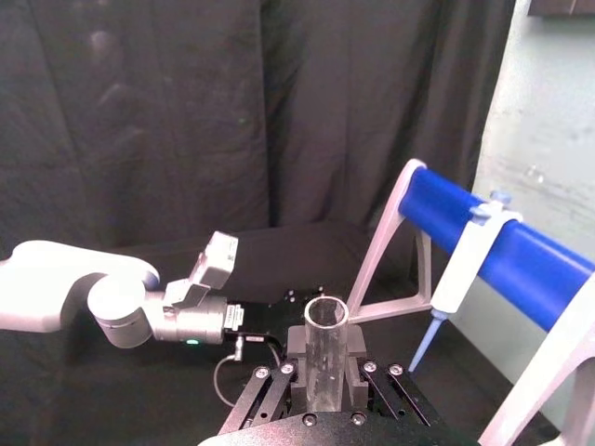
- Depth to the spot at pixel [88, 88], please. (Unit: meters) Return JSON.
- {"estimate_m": 0.648}
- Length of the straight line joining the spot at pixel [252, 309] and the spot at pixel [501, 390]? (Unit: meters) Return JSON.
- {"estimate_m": 0.364}
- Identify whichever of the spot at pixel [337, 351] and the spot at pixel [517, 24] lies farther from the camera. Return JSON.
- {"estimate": "spot at pixel [517, 24]"}
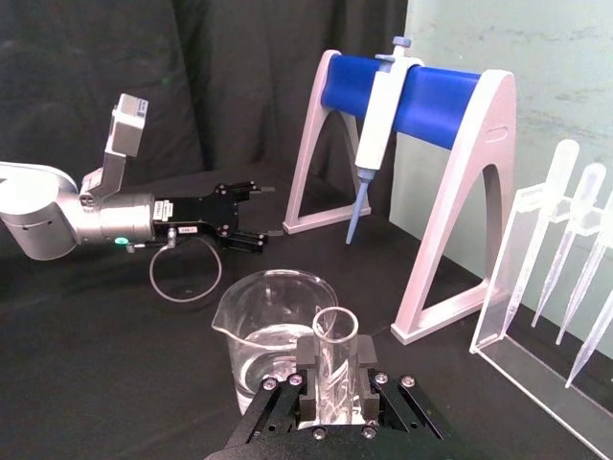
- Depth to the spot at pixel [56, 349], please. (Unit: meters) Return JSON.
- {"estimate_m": 0.414}
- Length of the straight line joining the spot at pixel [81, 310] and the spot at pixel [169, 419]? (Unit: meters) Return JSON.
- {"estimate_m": 0.213}
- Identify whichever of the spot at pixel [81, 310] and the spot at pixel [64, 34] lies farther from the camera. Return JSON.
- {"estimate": "spot at pixel [64, 34]"}
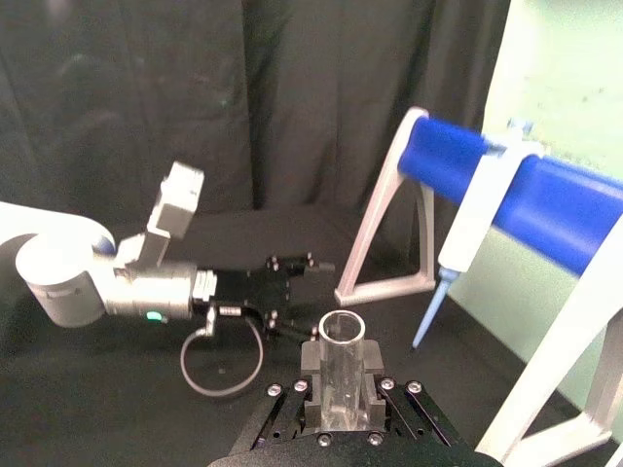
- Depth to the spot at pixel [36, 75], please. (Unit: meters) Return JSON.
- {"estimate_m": 0.596}
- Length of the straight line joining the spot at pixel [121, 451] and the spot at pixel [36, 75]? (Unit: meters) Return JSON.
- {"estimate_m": 0.573}
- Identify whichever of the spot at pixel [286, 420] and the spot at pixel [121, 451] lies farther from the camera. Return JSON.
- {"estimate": "spot at pixel [121, 451]"}
